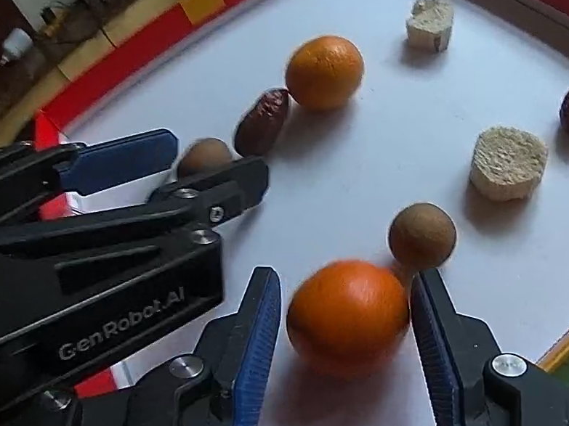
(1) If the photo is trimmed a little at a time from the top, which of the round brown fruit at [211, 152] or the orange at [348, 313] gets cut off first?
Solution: The round brown fruit.
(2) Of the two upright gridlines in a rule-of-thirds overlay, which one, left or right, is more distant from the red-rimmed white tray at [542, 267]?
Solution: Left.
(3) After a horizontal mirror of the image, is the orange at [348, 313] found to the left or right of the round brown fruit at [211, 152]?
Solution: Left.
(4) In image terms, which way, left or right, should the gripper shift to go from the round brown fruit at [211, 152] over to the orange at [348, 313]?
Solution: Right.
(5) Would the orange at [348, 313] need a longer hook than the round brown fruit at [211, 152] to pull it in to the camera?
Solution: No.
